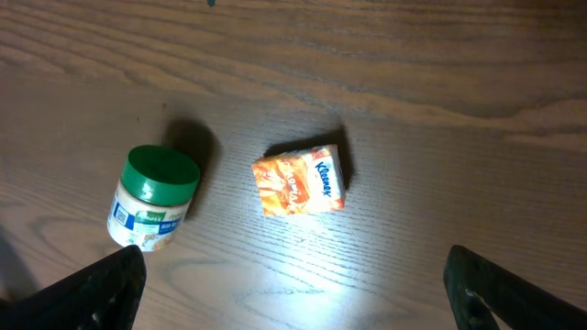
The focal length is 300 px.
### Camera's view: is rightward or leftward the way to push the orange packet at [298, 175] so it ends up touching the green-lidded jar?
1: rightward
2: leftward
2

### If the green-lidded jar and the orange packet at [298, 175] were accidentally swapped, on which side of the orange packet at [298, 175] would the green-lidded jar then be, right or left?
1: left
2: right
2

